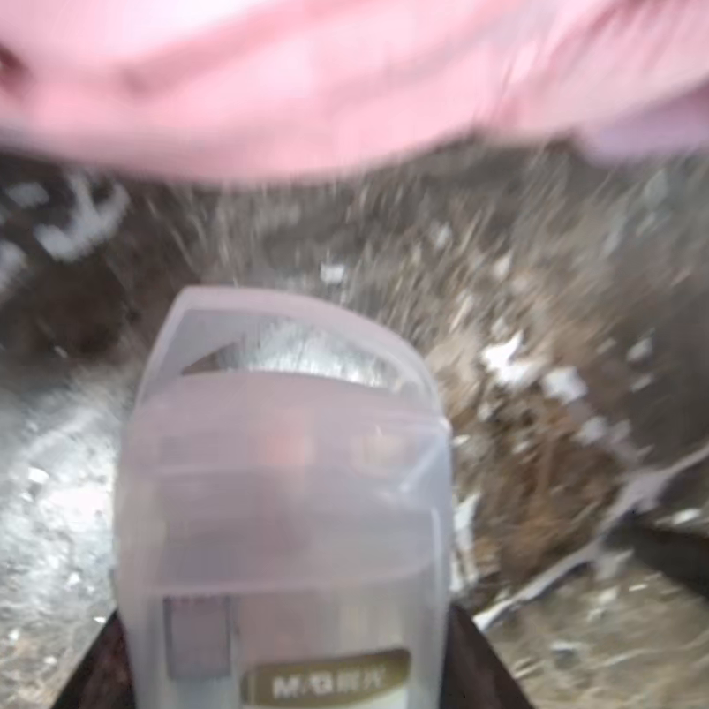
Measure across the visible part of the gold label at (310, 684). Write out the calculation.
Physical size ≈ 2.1 cm
Edge pixels: (242, 693), (409, 672)
Size in the image = √((409 − 242)² + (693 − 672)²) = 168 px
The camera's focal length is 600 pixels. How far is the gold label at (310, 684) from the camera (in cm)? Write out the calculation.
Distance = focal length × physical size ÷ size in the image = 600 × 2.1 ÷ 168 = 7.5 cm
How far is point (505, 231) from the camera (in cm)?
16.3
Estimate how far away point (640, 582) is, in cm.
20.8
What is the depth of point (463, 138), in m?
0.154
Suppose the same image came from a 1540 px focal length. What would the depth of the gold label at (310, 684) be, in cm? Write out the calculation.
Distance = focal length × physical size ÷ size in the image = 1540 × 2.1 ÷ 168 = 19.2 cm
